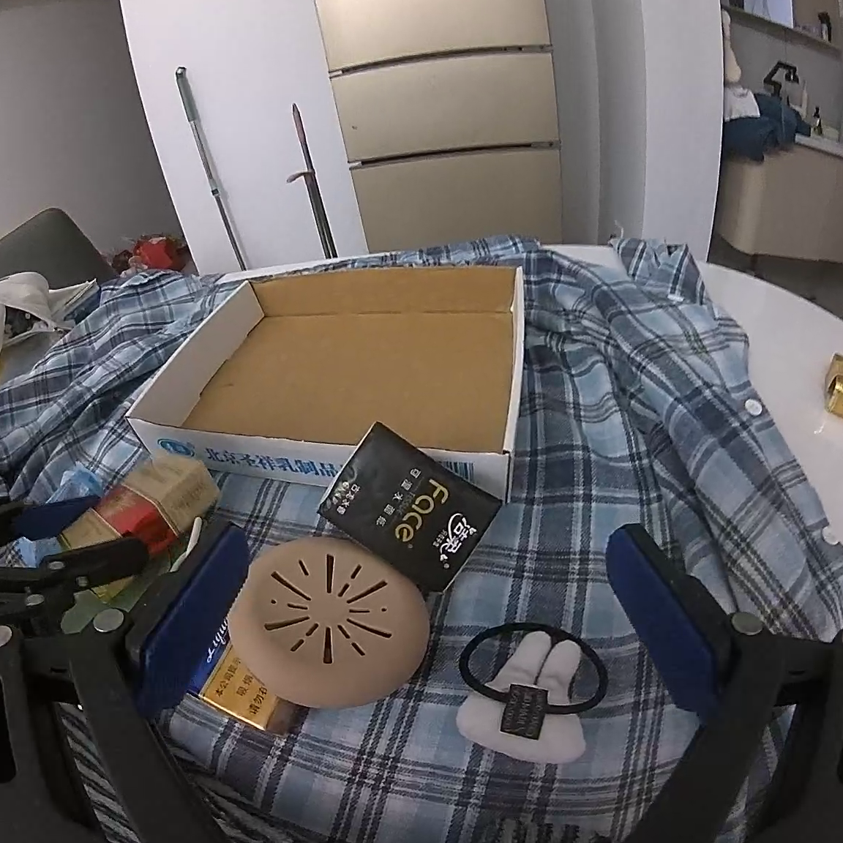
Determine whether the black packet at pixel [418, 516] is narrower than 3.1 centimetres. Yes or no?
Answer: no
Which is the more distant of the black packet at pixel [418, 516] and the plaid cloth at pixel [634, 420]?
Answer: the plaid cloth
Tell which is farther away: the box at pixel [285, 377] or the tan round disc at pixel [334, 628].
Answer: the box
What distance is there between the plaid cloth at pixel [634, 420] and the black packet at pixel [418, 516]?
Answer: 14.4 centimetres
